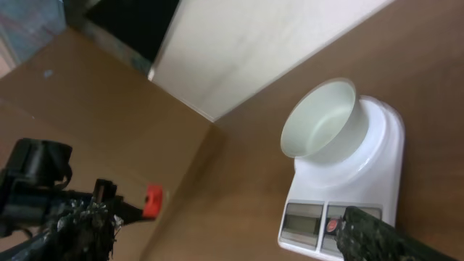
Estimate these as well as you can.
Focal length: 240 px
Measured along the approach axis, the fingertips are short of the scale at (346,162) by 0.17 metres.
The scale is positioned to the gripper's right.
